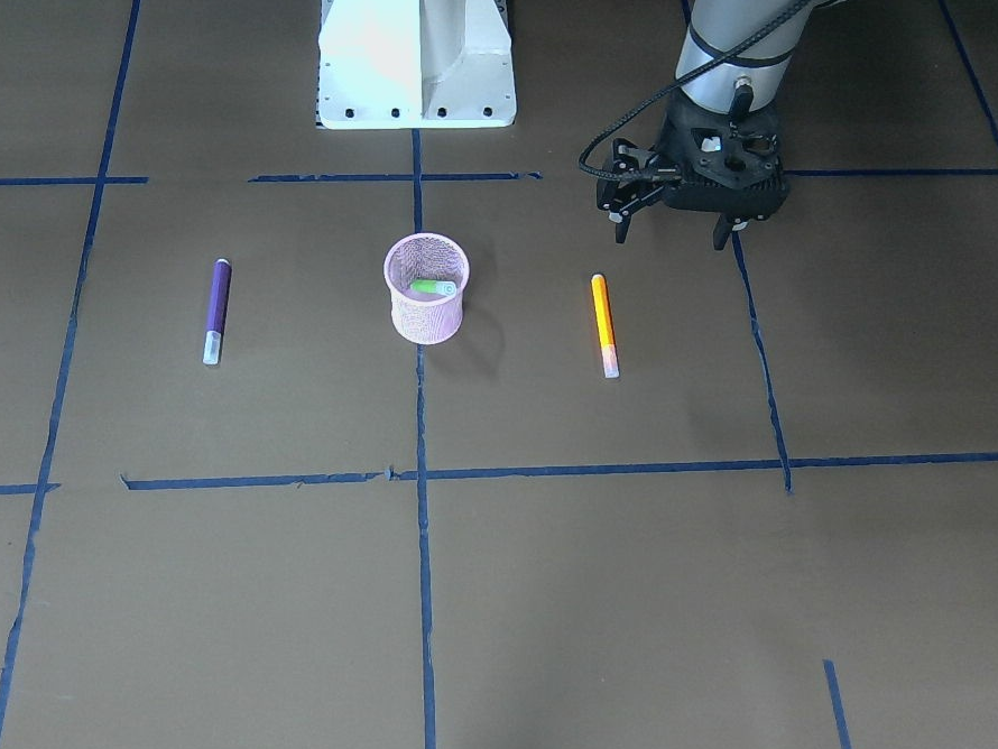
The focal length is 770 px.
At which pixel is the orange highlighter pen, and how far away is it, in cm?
(607, 331), 91.4 cm
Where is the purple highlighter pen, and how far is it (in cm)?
(221, 275), 91.7 cm
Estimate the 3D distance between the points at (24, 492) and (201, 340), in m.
0.240
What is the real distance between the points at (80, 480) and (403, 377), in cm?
35.8
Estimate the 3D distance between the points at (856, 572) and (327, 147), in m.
0.804
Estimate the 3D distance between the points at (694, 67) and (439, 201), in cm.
48.1
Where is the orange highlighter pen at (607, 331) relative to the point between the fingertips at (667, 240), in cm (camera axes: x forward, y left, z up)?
18.6, 2.5, -7.3
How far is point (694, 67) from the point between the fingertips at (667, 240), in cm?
20.3
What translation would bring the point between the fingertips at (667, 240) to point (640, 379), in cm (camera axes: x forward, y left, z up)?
16.2, -0.9, -13.0
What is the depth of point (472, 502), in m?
0.821
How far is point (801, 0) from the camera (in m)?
0.487
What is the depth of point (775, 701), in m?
0.751
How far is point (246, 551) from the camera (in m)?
0.792
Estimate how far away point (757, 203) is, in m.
0.547
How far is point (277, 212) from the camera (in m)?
0.965
